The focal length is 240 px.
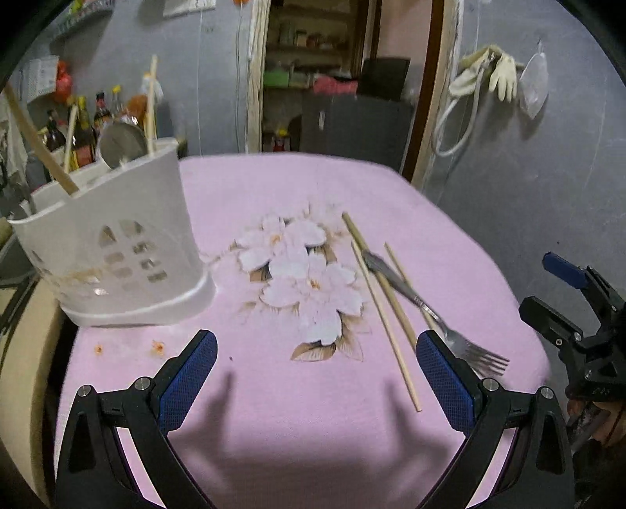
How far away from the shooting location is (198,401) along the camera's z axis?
12.6cm

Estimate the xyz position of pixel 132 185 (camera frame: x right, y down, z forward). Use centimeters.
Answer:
(-10.1, -4.4, 9.9)

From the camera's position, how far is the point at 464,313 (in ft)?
0.658

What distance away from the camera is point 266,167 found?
1.323 feet

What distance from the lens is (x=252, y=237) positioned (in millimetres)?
257

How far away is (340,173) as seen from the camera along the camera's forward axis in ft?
1.375

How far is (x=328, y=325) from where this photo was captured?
181mm

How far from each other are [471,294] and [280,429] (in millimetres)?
226

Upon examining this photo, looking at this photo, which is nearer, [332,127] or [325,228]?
[325,228]

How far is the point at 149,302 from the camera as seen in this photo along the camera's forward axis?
152 millimetres

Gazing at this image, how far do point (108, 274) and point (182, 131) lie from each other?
0.725 m

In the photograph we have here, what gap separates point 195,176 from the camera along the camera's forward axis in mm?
364

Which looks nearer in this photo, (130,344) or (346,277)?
(130,344)

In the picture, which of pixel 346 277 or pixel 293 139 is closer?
pixel 346 277

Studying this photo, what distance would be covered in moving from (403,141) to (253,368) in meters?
1.410

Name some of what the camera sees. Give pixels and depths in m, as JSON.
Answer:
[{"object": "soft pink flower-printed tablecloth", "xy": [274, 188], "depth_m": 0.347}, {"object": "white perforated plastic utensil holder", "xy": [117, 251], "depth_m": 0.116}]

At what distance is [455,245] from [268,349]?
26.9 cm

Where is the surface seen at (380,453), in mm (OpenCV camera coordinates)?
(41, 118, 111)
